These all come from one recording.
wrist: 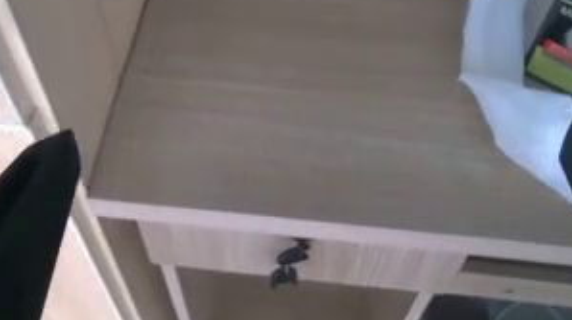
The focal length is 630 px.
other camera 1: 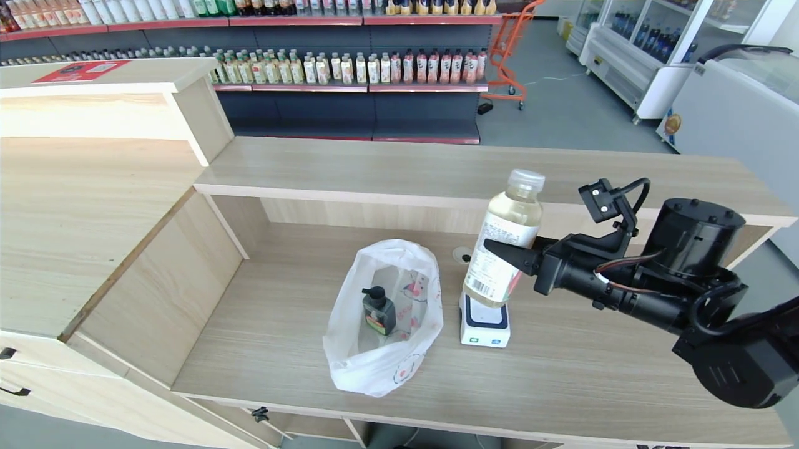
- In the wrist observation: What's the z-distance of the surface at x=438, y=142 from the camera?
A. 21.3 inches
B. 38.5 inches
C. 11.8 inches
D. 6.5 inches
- A. 21.3 inches
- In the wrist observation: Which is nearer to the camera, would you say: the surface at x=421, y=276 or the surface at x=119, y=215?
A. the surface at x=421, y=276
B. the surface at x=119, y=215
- B. the surface at x=119, y=215
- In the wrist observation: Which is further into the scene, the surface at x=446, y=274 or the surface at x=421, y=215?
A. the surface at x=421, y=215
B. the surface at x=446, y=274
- B. the surface at x=446, y=274
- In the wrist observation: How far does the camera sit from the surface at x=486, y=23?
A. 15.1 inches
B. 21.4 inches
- B. 21.4 inches
